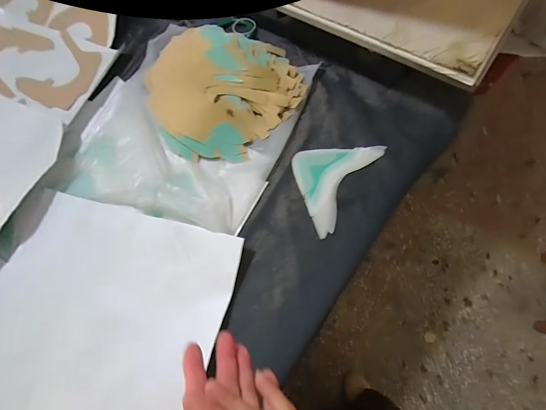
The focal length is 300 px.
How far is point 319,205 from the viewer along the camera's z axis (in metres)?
0.516

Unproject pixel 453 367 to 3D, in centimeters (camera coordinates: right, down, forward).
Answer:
(64.8, 58.2, 108.1)

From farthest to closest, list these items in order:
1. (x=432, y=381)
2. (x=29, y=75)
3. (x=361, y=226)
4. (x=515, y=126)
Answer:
(x=515, y=126) → (x=432, y=381) → (x=29, y=75) → (x=361, y=226)

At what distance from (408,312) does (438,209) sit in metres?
0.454

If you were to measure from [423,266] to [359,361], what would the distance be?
453mm

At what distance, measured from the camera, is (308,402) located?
1.081 m

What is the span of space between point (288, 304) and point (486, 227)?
119.8 cm

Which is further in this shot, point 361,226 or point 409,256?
point 409,256

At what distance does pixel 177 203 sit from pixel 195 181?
0.054m

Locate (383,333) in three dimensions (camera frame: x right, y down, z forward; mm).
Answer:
(417, 484, 1135)

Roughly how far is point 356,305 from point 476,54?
0.937 metres

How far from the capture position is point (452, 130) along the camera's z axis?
1.962ft

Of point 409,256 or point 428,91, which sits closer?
point 428,91

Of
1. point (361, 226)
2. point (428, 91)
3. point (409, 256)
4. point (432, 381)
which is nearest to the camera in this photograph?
point (361, 226)

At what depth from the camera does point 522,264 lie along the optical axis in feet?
4.045

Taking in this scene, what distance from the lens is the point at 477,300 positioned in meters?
1.157

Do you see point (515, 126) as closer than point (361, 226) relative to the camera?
No

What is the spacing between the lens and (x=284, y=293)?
46.8cm

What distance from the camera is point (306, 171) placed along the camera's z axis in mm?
539

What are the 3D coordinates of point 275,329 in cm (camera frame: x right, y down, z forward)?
(0.4, 18.3, 44.3)

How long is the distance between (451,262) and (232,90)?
44.10 inches

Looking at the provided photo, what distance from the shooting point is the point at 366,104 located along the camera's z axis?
0.578 m

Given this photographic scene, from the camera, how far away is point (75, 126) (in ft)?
1.880
